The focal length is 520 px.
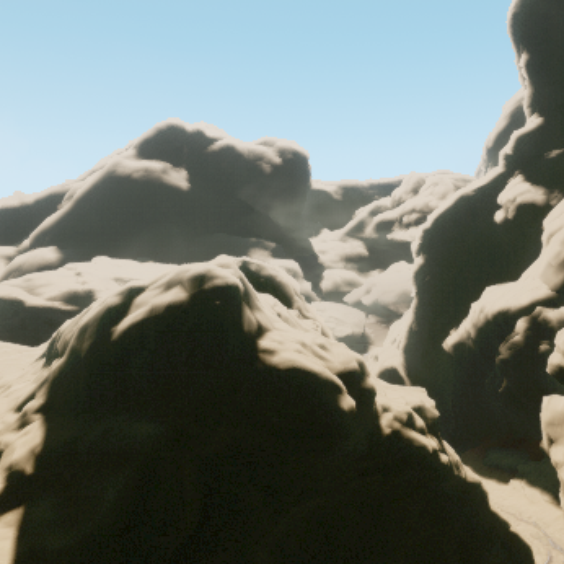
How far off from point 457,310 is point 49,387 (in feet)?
107

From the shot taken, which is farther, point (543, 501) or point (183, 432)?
point (543, 501)

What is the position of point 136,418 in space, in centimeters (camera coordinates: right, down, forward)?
(-311, 295, 1157)

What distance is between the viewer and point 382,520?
53.3 ft

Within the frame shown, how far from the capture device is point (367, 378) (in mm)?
13549

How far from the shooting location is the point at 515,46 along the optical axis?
43103 mm

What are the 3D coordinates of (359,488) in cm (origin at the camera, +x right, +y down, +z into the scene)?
(235, 616, 1537)

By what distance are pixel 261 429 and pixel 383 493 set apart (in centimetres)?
613

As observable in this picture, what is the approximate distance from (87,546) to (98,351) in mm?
4106

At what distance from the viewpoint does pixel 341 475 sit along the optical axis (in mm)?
14403

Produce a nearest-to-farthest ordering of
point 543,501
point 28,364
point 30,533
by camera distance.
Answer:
1. point 30,533
2. point 28,364
3. point 543,501

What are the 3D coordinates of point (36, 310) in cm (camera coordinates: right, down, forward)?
(-2181, 261, 4888)

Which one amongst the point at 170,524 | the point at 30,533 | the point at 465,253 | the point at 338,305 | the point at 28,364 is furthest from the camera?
the point at 338,305

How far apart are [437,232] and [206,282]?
35.1 metres

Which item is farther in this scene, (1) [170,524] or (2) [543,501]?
(2) [543,501]

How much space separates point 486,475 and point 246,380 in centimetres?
2521

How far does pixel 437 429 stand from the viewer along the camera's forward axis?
17250 millimetres

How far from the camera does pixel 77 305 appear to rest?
50.0 m

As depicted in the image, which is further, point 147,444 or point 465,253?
point 465,253

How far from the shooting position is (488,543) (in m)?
17.5

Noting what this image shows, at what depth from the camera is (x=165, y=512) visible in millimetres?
11591

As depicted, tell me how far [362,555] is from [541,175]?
32.3 m

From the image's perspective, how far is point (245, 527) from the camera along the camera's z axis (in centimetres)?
1309
